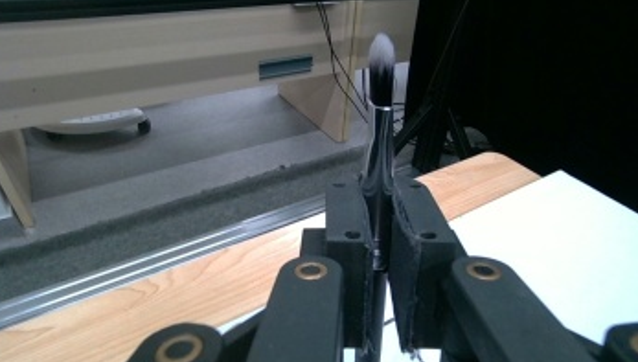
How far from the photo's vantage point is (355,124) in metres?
1.80

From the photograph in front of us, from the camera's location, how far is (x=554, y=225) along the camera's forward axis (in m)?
0.43

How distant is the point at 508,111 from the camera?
142.2 centimetres

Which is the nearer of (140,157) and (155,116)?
(140,157)

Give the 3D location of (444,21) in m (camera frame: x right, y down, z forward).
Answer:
(0.416, -0.531, 1.313)

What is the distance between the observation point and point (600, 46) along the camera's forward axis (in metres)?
1.09

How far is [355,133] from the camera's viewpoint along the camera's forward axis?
1826 mm

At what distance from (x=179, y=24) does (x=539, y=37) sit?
1.12 metres

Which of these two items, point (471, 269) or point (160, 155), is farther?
point (160, 155)

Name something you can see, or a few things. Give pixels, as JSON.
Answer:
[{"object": "brush", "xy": [379, 103]}]

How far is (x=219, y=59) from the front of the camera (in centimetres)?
129.4

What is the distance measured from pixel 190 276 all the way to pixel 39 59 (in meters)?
0.98

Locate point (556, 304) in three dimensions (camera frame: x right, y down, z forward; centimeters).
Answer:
(21.1, 10.9, 34.4)

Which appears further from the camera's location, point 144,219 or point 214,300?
point 144,219

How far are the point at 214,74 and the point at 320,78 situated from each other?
0.56 metres

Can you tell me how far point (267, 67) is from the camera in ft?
4.59

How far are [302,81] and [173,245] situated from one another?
100.3cm

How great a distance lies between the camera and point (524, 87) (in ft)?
4.40
